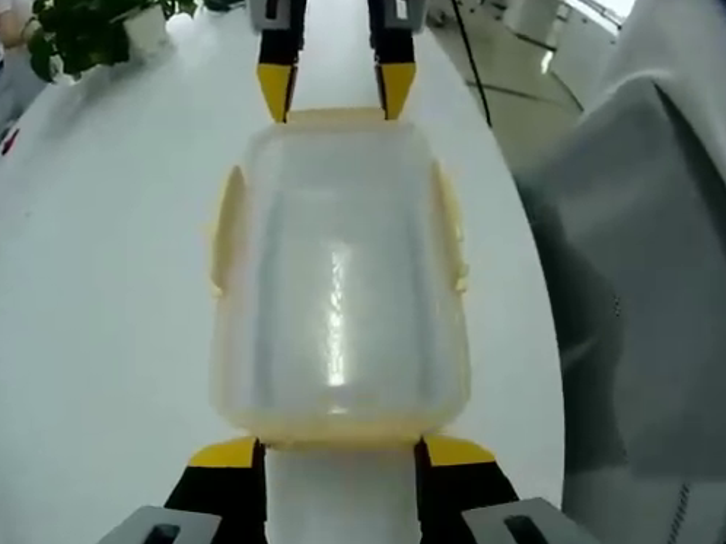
The range from the camera to the spot at (468, 324) is 20.6 cm.
The range from the camera to the spot at (215, 452) is 7.9 cm.
The range from the camera to the spot at (152, 315) is 19.3 cm.
The range from the camera to the spot at (369, 460) is 16.5 cm.
The range from the camera to the spot at (604, 288) is 19.8 cm.
The range from the camera to the spot at (496, 110) is 161.8 cm.
In camera coordinates, the spot at (85, 264) has a depth of 20.6 cm.
distance from the spot at (468, 324) to the spot at (85, 264) is roughly 34.0 cm
